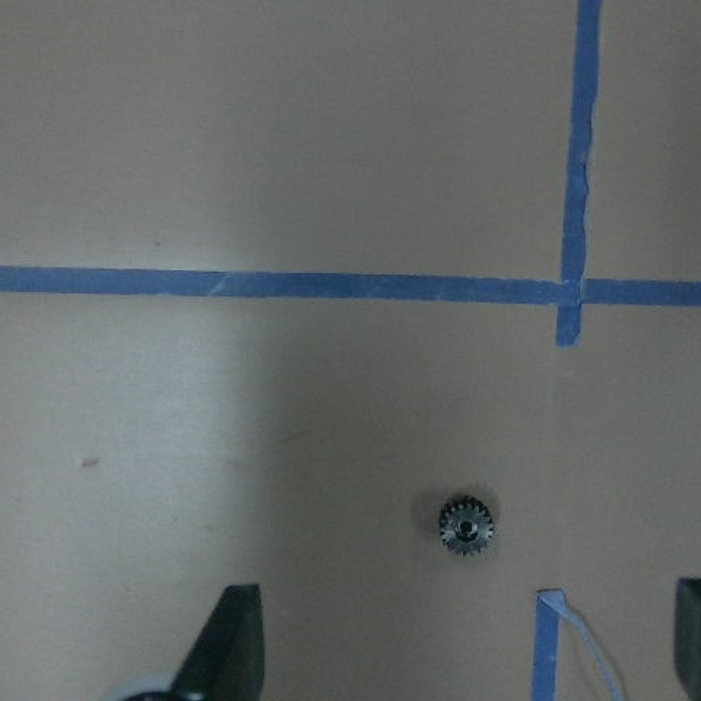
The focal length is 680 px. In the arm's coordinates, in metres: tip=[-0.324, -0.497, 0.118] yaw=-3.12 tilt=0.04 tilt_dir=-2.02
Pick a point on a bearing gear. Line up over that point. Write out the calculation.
Bearing gear: pixel (468, 526)
Going straight down, the gripper lands at: (438, 472)
Error right in the picture ≈ 0.011 m
Error up in the picture ≈ -0.021 m
Picture right, in the arm's axes = (cos(yaw), sin(yaw)) = (cos(-3.12), sin(-3.12)) = (-1.000, -0.022)
Picture up, in the arm's axes = (-sin(yaw), cos(yaw)) = (0.022, -1.000)
Move = error right × picture right + error up × picture up = 0.011 × (-1.000, -0.022) + (-0.021) × (0.022, -1.000) = (-0.011, 0.021) m
New position = tip + move = (-0.324, -0.497) + (-0.011, 0.021) = (-0.335, -0.476) m
Length of the move = √((-0.011)² + 0.021²) = 0.024 m
Lined up already (within 0.02 m)? 0.024 ≥ 0.02, so no
